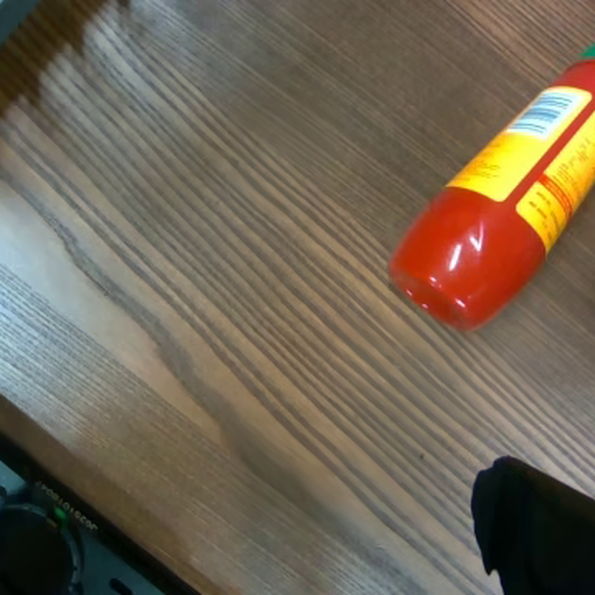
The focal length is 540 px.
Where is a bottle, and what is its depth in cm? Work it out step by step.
Pixel: (478, 242)
Edge pixels: (506, 129), (583, 196)
Apparent span = √((583 − 506)² + (196 − 129)²) = 102 px
Actual span ≈ 4.9 cm
Depth = focal length × actual span ÷ apparent span = 540 × 4.9 ÷ 102 = 25.9 cm
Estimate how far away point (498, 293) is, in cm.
25.5
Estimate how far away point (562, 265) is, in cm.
30.3
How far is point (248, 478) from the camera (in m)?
0.325
